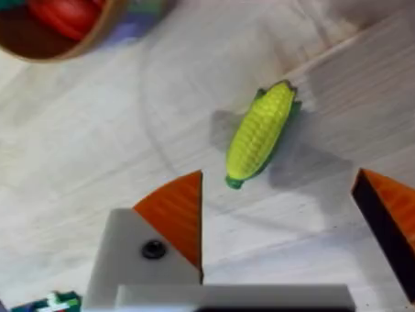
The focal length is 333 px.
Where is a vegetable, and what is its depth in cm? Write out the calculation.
Position in the image: (260, 133)
Edge pixels: (229, 186), (289, 81)
Span in pixels = sqrt((289 - 229)^2 + (186 - 81)^2) = 121 px
True span: about 9.5 cm
Distance from the camera = focal length * true span / span in pixels = 333 * 9.5 / 121 = 26.1 cm
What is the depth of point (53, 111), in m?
0.357
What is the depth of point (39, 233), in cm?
44.1
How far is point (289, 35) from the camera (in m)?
0.248
